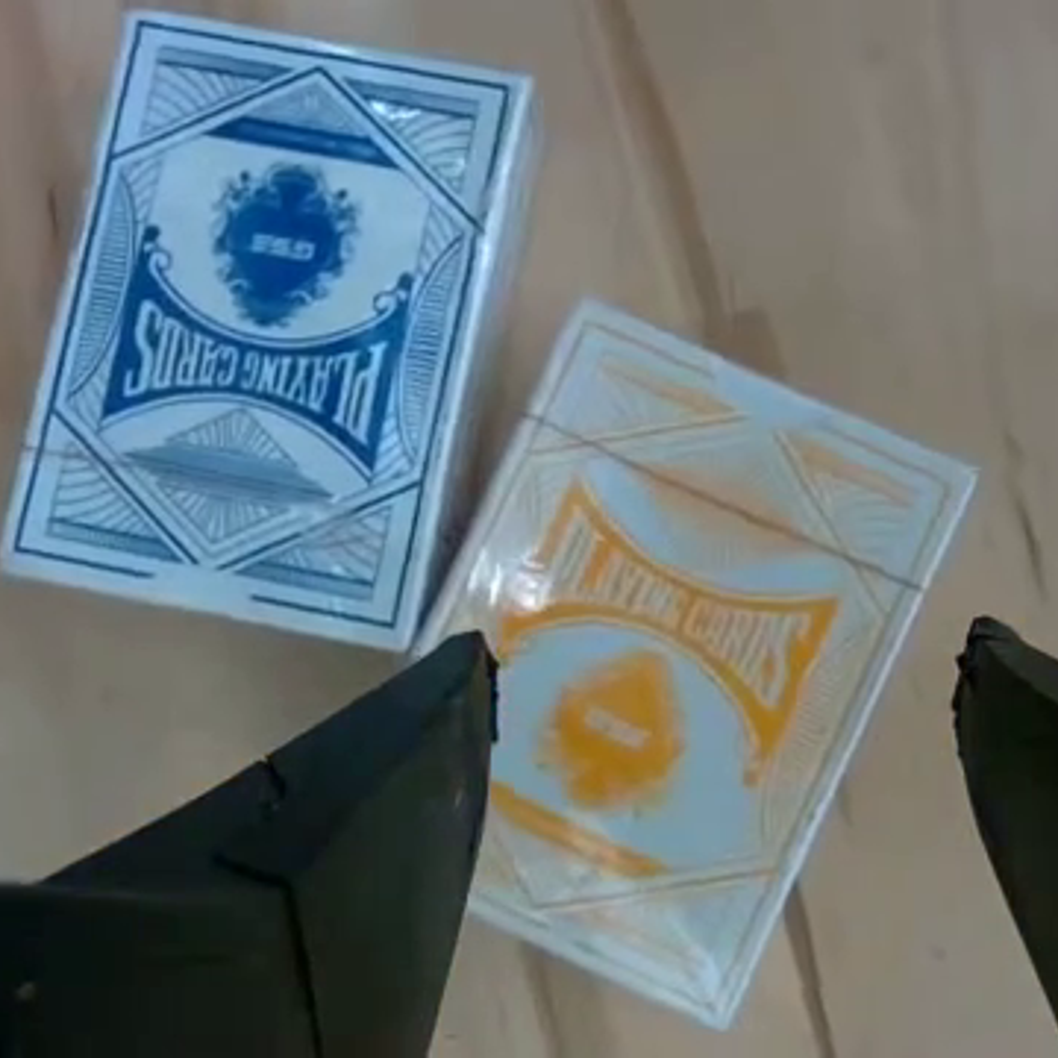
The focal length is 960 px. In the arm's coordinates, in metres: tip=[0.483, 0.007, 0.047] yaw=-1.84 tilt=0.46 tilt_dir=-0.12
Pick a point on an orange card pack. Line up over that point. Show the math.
Orange card pack: pixel (668, 648)
Spot straight below the gripper: (738, 666)
Error right in the image: about -0.010 m
Error up in the image: about 0.003 m
Image right, in the arm's axes = (cos(yaw), sin(yaw)) = (cos(-1.84), sin(-1.84)) = (-0.266, -0.964)
Image up, in the arm's axes = (-sin(yaw), cos(yaw)) = (0.964, -0.266)
Move = error right * image right + error up * image up = -0.010 * (-0.266, -0.964) + 0.003 * (0.964, -0.266) = (0.006, 0.009) m
Goal = tip + move = (0.483, 0.007) + (0.006, 0.009) = (0.489, 0.016) m
Length of the move = sqrt(0.006^2 + 0.009^2) = 0.011 m
Lined up already (within 0.02 m)? 0.011 < 0.02, so yes
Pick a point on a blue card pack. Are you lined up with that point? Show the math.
Blue card pack: pixel (268, 318)
Spot straight below the gripper: (738, 666)
Error right in the image: about -0.072 m
Error up in the image: about 0.053 m
Image right, in the arm's axes = (cos(yaw), sin(yaw)) = (cos(-1.84), sin(-1.84)) = (-0.266, -0.964)
Image up, in the arm's axes = (-sin(yaw), cos(yaw)) = (0.964, -0.266)
Move = error right * image right + error up * image up = -0.072 * (-0.266, -0.964) + 0.053 * (0.964, -0.266) = (0.070, 0.055) m
Goal = tip + move = (0.483, 0.007) + (0.070, 0.055) = (0.553, 0.062) m
Length of the move = sqrt(0.070^2 + 0.055^2) = 0.089 m
Lined up (within 0.02 m)? 0.089 >= 0.02, so no
